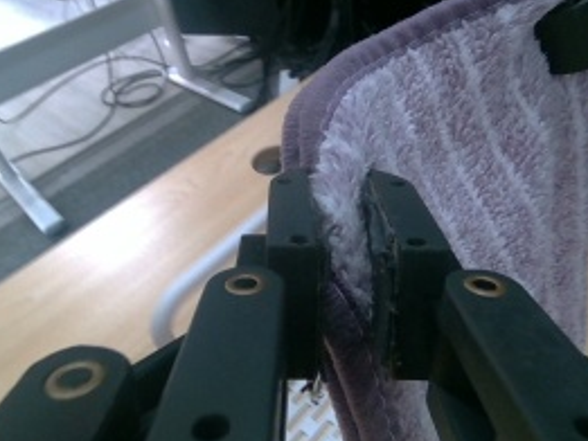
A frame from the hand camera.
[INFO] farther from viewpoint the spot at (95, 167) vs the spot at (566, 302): The spot at (95, 167)
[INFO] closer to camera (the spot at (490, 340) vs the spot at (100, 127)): The spot at (490, 340)
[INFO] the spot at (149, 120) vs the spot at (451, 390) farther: The spot at (149, 120)
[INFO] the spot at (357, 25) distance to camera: 4.9 feet
